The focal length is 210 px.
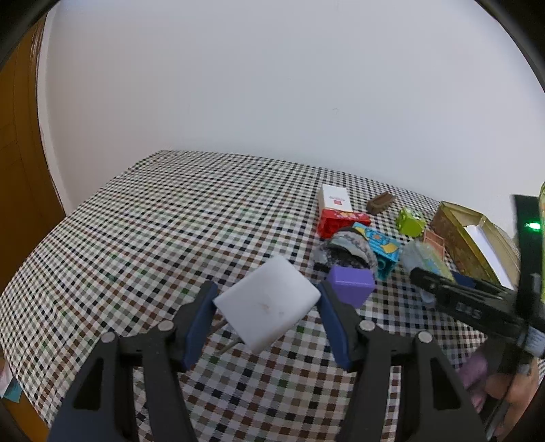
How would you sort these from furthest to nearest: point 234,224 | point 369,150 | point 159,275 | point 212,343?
1. point 369,150
2. point 234,224
3. point 159,275
4. point 212,343

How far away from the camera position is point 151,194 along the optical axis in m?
0.305

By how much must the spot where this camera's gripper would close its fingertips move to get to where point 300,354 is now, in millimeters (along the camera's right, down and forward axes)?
(26, 65, 9)

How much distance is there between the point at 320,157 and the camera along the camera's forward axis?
435 mm

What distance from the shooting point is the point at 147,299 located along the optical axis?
165 millimetres

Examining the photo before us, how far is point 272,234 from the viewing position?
249 mm

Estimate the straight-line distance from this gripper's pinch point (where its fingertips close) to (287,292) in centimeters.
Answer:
3.2

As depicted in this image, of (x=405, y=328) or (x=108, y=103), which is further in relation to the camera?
(x=108, y=103)

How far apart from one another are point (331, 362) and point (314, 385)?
2.4 centimetres

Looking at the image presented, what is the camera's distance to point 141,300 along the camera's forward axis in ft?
0.531

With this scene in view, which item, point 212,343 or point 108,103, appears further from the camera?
point 108,103

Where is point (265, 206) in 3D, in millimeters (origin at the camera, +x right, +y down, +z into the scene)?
(-4, -30, 296)

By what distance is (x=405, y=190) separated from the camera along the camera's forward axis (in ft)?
1.319

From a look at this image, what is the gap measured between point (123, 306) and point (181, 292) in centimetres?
6.2

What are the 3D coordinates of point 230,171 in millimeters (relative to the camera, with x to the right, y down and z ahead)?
(-71, -106, 383)

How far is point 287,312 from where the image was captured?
0.095 m

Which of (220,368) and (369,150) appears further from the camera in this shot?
(369,150)

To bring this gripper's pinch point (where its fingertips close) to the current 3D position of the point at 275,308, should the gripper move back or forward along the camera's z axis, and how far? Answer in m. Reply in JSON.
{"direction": "back", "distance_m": 0.035}

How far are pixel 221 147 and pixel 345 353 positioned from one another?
49.5cm

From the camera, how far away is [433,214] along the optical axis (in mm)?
334

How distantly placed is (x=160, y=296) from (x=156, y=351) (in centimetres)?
13.0

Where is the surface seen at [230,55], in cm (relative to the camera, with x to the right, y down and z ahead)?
(-8.1, -37.7, 33.6)

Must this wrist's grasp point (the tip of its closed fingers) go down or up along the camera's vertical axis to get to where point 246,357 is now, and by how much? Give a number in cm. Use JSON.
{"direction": "down", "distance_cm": 6.4}

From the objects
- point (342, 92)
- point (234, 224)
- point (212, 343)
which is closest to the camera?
point (212, 343)

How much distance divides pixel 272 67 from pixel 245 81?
6.8 centimetres

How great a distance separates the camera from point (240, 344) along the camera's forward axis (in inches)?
5.69

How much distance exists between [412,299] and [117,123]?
2.692ft
